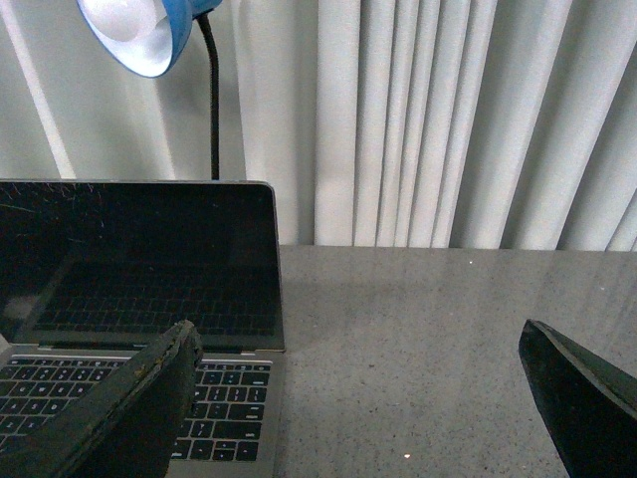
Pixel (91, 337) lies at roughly 16.5in from the camera.
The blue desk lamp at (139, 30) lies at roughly 13.6in from the camera.
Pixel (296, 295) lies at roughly 20.5in from the camera.
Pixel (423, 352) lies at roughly 17.1in from the camera.
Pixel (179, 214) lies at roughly 12.6in from the camera.
